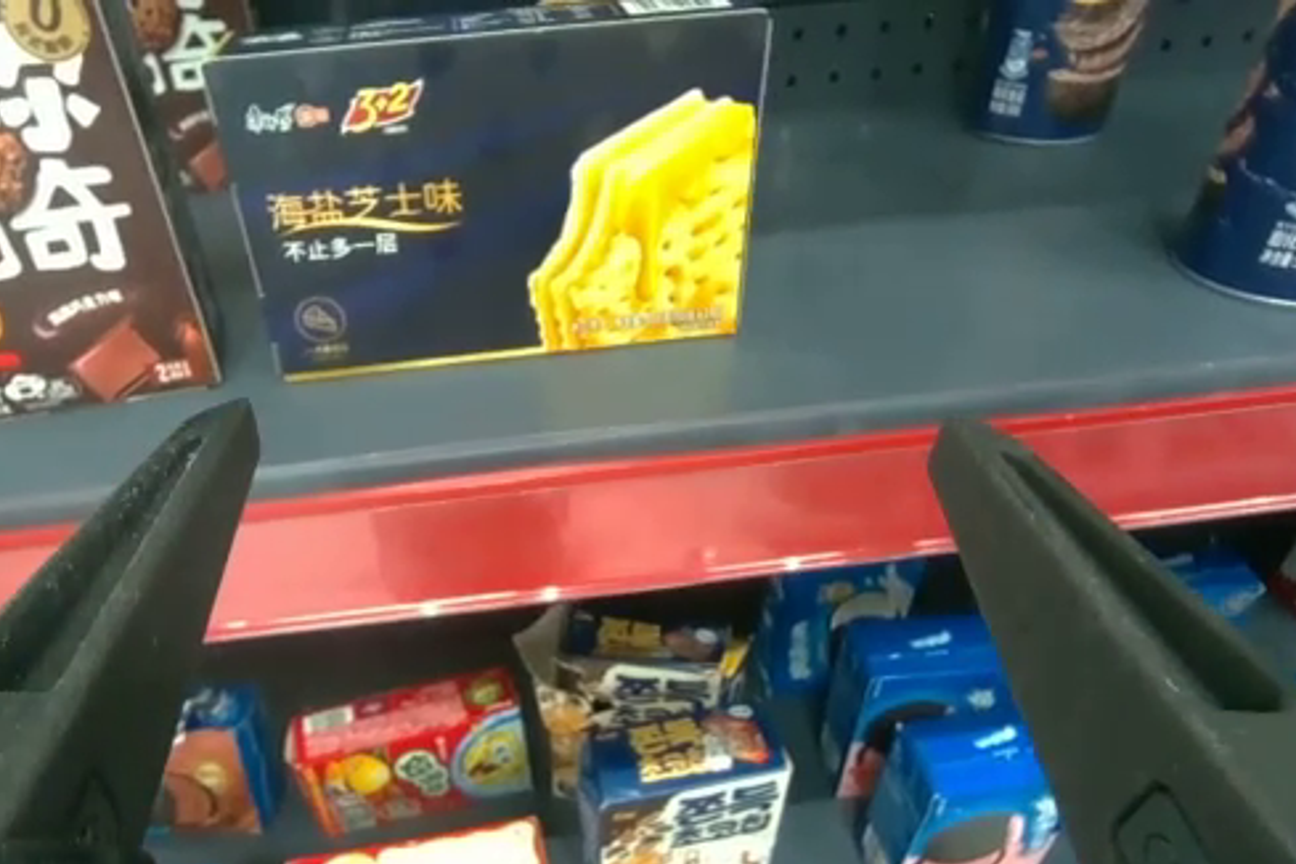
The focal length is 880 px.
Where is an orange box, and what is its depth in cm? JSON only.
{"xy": [398, 756], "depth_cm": 55.0}
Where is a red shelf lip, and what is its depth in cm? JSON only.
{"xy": [515, 539], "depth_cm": 26.4}
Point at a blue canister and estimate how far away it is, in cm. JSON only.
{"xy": [1058, 41], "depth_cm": 41.4}
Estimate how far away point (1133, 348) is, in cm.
29.3
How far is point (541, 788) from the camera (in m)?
0.59
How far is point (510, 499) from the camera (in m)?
0.26
